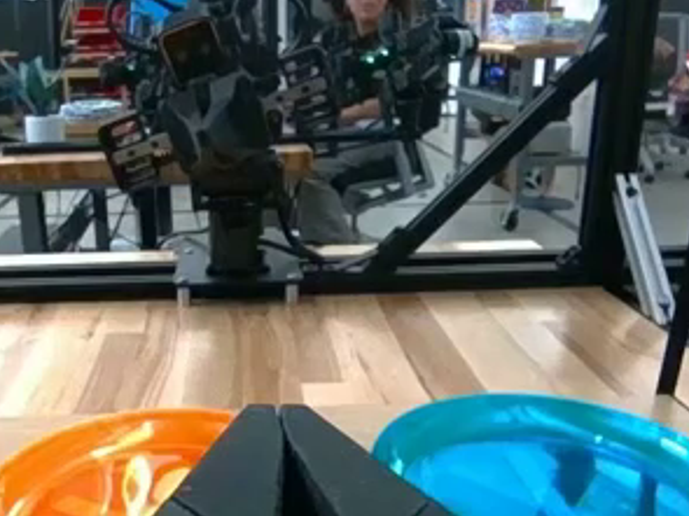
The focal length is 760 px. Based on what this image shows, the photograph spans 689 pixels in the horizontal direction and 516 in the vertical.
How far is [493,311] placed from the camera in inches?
29.81

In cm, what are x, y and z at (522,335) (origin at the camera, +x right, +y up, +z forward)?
(15.3, -7.0, 70.3)

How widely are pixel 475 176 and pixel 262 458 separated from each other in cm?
71.8

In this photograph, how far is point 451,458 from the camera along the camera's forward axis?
1.314 ft

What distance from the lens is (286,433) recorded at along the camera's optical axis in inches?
3.62

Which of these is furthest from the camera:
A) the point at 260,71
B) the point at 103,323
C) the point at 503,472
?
the point at 103,323

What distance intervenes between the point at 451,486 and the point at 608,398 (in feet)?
0.802

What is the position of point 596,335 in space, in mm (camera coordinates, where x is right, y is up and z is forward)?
(217, -69, 708)

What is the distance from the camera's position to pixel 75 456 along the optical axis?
0.367m

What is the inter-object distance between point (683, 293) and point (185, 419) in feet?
0.962

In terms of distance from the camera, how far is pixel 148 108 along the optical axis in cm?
60.6

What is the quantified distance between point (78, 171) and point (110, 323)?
3.862 feet

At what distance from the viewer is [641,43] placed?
0.761m

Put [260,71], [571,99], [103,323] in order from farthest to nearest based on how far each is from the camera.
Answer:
1. [571,99]
2. [103,323]
3. [260,71]

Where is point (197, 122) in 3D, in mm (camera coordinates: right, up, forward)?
(-110, 100, 556)

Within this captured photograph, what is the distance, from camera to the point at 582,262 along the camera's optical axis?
2.728ft

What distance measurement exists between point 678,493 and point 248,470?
0.344 metres

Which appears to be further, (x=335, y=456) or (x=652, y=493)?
(x=652, y=493)

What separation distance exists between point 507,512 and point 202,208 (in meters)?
0.484

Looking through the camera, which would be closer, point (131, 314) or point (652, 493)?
point (652, 493)

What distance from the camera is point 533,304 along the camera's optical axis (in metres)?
0.783

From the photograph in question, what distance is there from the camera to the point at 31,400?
542 mm

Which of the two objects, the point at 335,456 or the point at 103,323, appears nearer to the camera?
the point at 335,456
